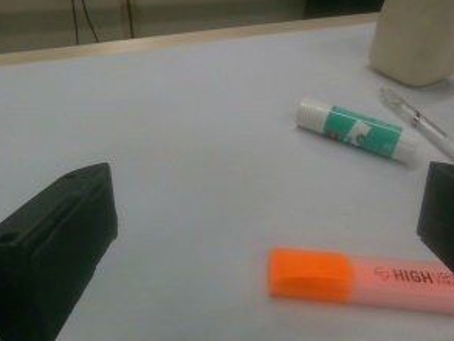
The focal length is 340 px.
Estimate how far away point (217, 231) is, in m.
0.205
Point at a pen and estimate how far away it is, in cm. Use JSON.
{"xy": [408, 112], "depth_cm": 31.6}
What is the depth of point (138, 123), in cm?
29.2
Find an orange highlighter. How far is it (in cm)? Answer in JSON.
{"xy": [316, 275], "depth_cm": 16.9}
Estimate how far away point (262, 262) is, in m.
0.190
